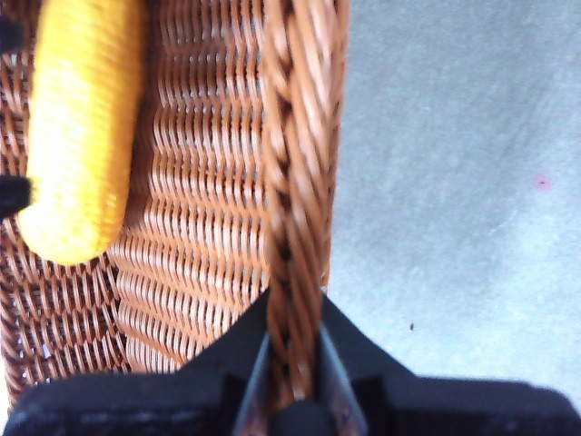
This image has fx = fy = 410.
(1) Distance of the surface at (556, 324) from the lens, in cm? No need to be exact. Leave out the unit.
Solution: 28
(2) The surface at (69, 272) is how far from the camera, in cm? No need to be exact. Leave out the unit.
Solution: 23
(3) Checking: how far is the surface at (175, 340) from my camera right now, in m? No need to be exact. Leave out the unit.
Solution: 0.21
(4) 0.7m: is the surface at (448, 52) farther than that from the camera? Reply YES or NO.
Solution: NO
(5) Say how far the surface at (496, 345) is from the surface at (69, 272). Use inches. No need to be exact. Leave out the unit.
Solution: 11
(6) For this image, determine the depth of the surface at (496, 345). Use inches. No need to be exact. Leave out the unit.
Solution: 12
